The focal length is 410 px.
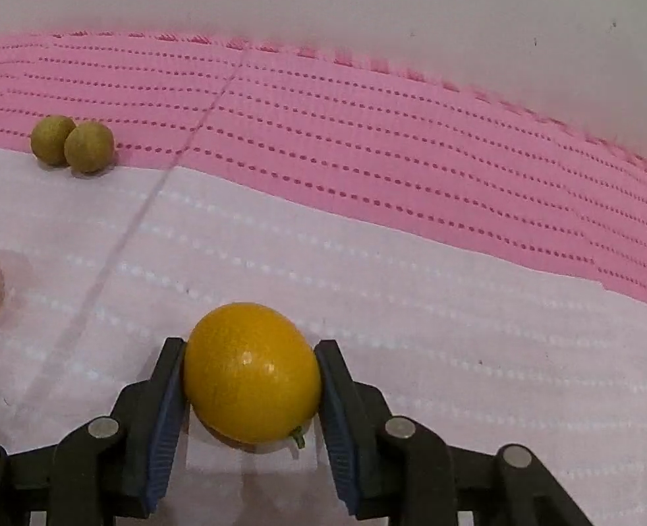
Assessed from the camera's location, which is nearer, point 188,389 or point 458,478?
point 458,478

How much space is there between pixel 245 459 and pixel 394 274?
0.091 metres

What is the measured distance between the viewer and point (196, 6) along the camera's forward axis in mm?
239

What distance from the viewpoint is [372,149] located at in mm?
207

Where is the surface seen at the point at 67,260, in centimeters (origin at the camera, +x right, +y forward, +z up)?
(-9.8, 13.4, 0.0)

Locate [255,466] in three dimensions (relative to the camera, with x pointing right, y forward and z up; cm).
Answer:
(-1.8, 10.7, -6.0)

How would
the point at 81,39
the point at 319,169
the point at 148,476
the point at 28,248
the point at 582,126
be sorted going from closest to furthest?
the point at 148,476, the point at 28,248, the point at 319,169, the point at 81,39, the point at 582,126

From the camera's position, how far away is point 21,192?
0.486 feet

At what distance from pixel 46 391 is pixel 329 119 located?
18.9 centimetres

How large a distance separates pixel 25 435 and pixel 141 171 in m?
0.125

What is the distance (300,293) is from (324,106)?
12.6cm

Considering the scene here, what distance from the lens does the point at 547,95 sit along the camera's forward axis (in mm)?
270

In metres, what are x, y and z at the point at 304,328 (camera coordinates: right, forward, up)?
(-0.006, 0.139, -0.023)

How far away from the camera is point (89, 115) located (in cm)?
18.8

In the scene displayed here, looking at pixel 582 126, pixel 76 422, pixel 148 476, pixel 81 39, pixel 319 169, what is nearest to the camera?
pixel 148 476

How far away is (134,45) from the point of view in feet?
0.778

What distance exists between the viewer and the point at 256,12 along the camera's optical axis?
24.4 cm

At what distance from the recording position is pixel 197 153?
179 millimetres

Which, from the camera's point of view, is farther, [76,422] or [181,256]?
[181,256]

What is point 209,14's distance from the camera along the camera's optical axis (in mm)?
243

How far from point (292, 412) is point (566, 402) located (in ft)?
0.398

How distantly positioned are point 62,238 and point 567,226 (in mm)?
258
